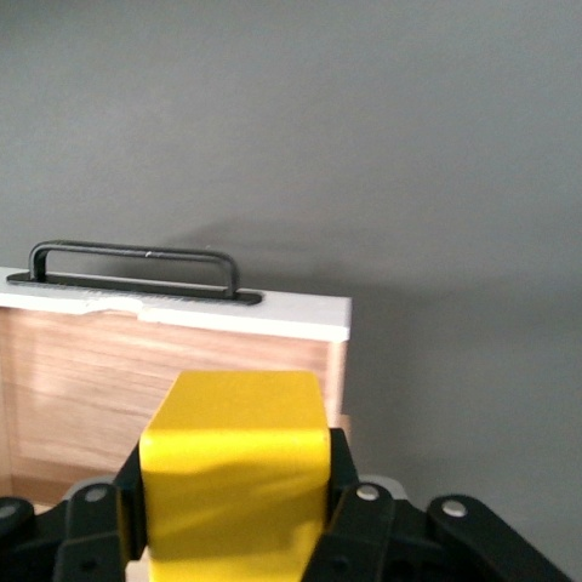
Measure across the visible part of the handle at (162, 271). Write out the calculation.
Physical size ≈ 15.8 cm
Endpoints: (30, 259), (239, 278)
Size in pixels = √((239 - 30)² + (278 - 259)²) = 210 px
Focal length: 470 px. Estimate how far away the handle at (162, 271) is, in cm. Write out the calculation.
Distance = focal length · physical size / size in pixels = 470 · 15.8 / 210 = 35.4 cm
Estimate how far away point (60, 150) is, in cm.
47.4
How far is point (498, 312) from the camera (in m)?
0.452
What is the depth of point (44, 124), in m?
0.469
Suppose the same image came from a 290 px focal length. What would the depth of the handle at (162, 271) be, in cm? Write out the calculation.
Distance = focal length · physical size / size in pixels = 290 · 15.8 / 210 = 21.8 cm
